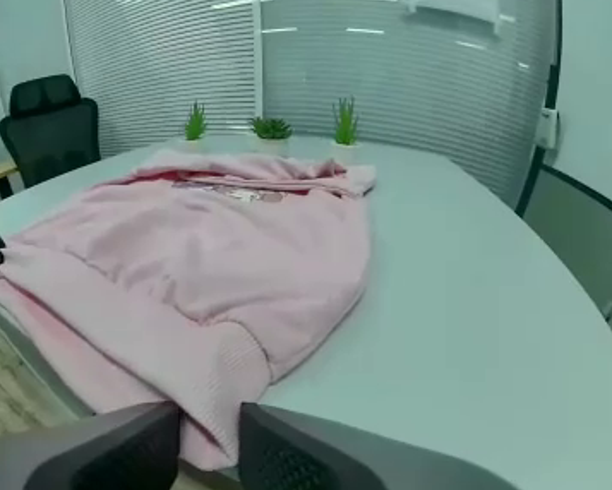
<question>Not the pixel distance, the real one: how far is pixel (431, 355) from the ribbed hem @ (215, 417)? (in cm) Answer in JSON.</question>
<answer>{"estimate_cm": 12.7}</answer>
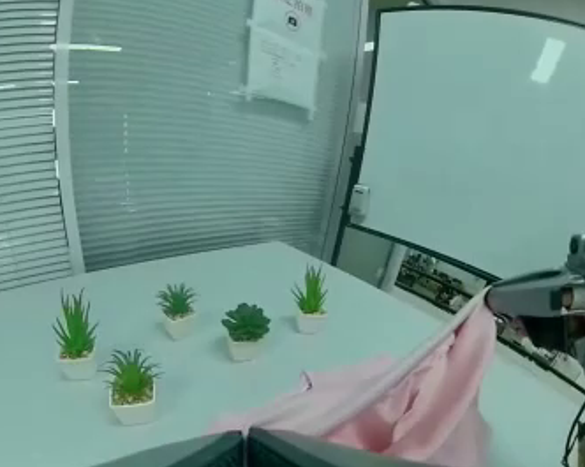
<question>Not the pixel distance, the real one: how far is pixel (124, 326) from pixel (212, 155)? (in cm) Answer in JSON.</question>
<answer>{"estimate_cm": 60.8}</answer>
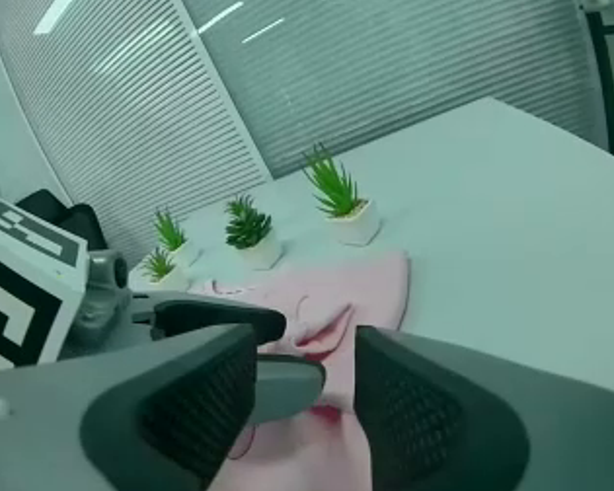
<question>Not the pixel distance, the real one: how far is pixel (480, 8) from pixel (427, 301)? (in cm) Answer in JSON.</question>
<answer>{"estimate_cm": 79.3}</answer>
